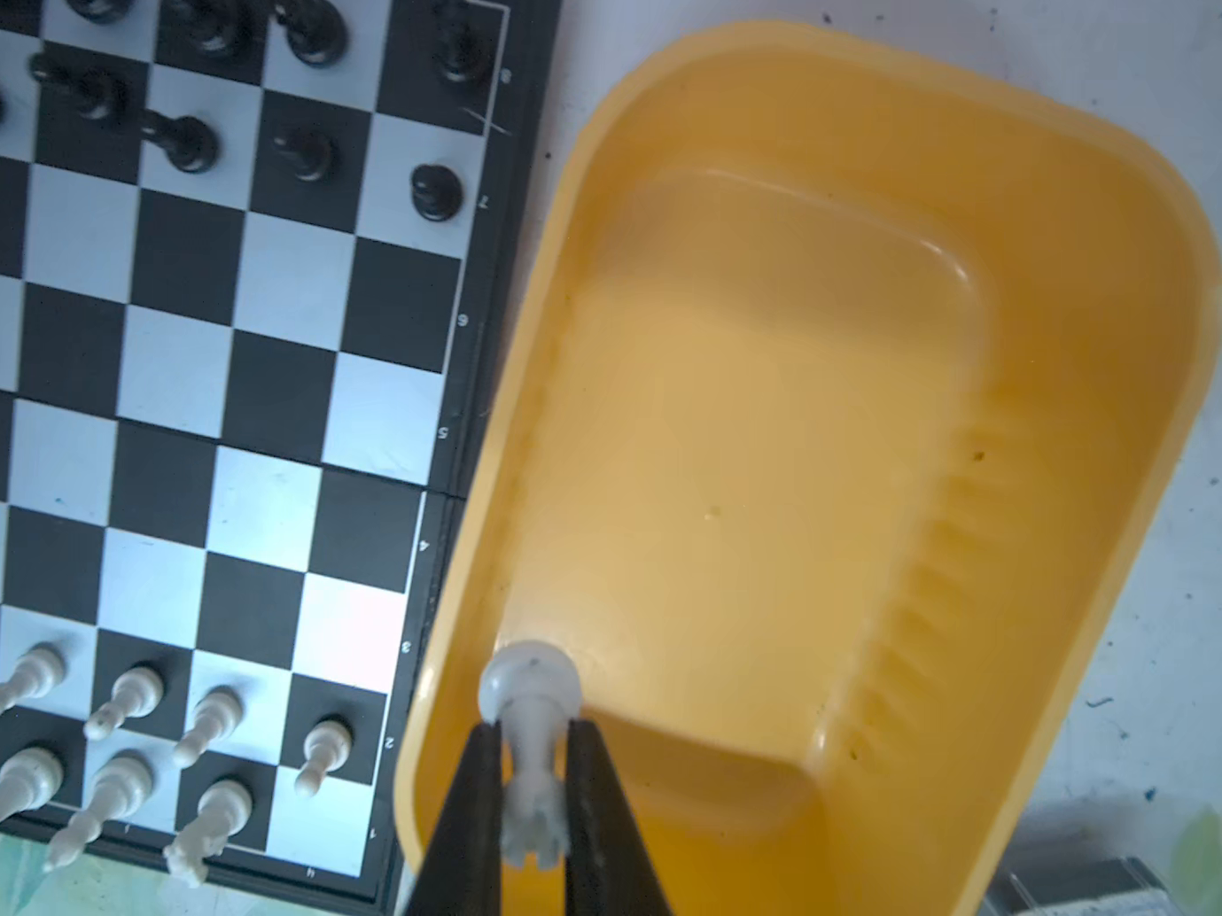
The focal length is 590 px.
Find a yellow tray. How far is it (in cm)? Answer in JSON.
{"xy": [860, 368], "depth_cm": 20.5}
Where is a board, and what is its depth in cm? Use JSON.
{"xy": [92, 408], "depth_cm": 20.1}
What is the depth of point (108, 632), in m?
0.21
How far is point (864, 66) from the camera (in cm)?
13.7
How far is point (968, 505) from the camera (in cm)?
19.4
